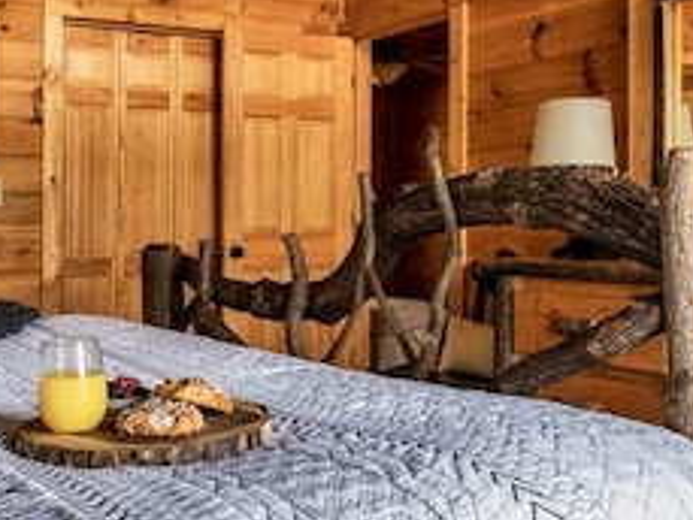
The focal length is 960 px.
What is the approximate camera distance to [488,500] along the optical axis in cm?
97

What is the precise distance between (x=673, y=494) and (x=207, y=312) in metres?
1.77

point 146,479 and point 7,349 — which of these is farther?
point 7,349

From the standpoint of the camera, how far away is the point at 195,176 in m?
4.50

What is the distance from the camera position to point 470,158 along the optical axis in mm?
4391

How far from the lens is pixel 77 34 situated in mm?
4100

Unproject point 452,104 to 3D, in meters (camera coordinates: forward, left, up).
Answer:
(4.41, -0.45, 0.70)

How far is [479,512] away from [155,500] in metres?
0.30

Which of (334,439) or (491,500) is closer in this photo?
(491,500)

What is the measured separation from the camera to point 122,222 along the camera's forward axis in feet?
14.0

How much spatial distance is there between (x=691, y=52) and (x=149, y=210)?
7.50 ft

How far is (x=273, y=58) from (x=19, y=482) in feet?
12.7

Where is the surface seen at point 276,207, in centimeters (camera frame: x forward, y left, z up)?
(467, 36, 26)

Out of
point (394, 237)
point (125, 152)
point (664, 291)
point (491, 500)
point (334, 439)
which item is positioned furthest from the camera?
point (125, 152)

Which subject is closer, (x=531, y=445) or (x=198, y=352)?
(x=531, y=445)

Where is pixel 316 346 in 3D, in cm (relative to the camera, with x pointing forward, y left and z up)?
(476, 17, -41)

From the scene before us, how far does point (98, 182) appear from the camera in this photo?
13.8 feet

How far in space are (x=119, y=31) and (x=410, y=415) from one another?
3.36m

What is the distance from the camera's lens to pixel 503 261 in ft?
12.0

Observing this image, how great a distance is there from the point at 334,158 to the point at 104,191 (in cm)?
124

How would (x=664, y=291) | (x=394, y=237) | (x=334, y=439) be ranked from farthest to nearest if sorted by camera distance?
(x=394, y=237), (x=664, y=291), (x=334, y=439)

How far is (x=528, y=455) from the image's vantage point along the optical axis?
1.10m

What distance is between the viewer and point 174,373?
1.64 m
